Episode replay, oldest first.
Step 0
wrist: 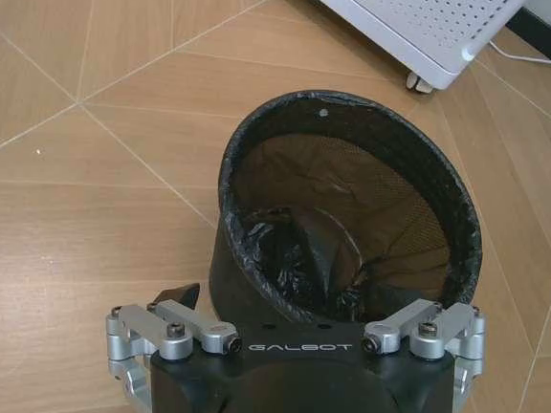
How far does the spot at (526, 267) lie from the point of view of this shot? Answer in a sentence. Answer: The range from the camera to the spot at (526, 267) is 0.598 m.
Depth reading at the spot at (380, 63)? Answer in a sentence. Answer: From where the picture was taken, the spot at (380, 63) is about 0.711 m away.
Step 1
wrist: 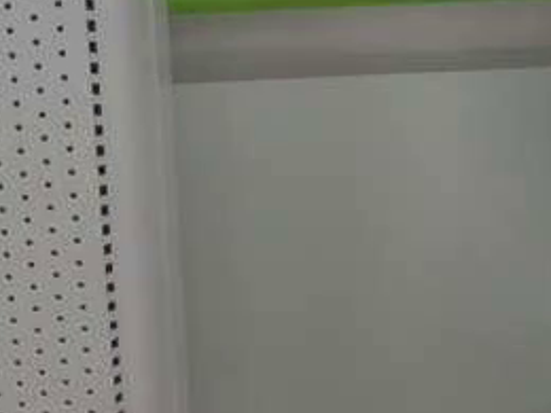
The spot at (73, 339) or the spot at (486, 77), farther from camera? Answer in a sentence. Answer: Comparing the spot at (73, 339) with the spot at (486, 77), the object at greater depth is the spot at (486, 77).
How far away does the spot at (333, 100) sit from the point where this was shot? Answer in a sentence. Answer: The camera's distance to the spot at (333, 100) comes out to 0.865 m.
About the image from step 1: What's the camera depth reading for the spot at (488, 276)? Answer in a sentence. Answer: Measured from the camera, the spot at (488, 276) is 0.891 m away.
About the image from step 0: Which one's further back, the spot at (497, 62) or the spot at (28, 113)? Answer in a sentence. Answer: Comparing the spot at (28, 113) and the spot at (497, 62), the more distant object is the spot at (497, 62).
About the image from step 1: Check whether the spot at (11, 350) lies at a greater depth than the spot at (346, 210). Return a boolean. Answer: false
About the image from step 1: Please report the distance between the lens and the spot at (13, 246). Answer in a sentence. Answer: In camera coordinates, the spot at (13, 246) has a depth of 0.443 m.
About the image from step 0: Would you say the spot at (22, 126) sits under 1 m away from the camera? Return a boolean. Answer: true
